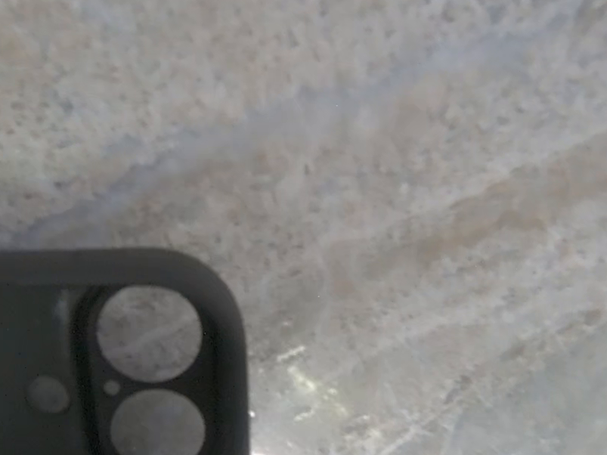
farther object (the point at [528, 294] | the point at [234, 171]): The point at [528, 294]
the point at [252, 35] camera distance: 9 cm
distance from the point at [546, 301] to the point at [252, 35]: 8 cm
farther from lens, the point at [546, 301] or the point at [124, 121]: The point at [546, 301]
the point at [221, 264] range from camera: 10 cm
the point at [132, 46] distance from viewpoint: 9 cm
